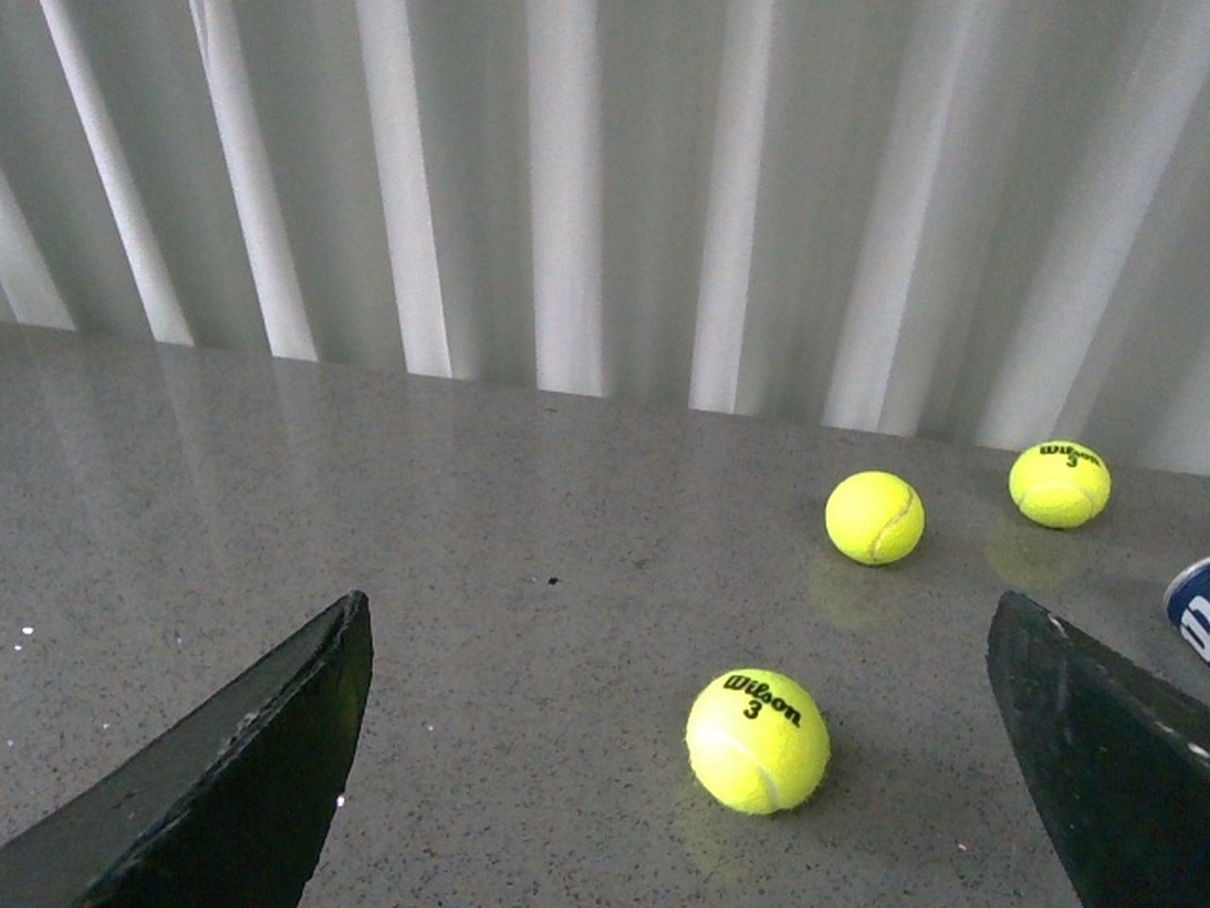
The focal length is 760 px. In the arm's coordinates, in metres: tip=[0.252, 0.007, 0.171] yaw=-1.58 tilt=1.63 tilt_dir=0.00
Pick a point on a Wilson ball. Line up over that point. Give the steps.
Wilson ball: at (757, 740)
Where the gripper would land: below the image
Error right in the image ≈ 0.067 m
Error up in the image ≈ 0.177 m
Image right, in the arm's axes = (cos(yaw), sin(yaw)) = (cos(-1.58), sin(-1.58)) = (-0.009, -1.000)
Image up, in the arm's axes = (-sin(yaw), cos(yaw)) = (1.000, -0.009)
Move = error right * image right + error up * image up = 0.067 * (-0.009, -1.000) + 0.177 * (1.000, -0.009) = (0.176, -0.069) m
Target = tip + move = (0.252, 0.007) + (0.176, -0.069) = (0.428, -0.062) m
Length of the move = sqrt(0.176^2 + (-0.069)^2) = 0.189 m
Lined up already (within 0.02 m)? 0.189 >= 0.02, so no
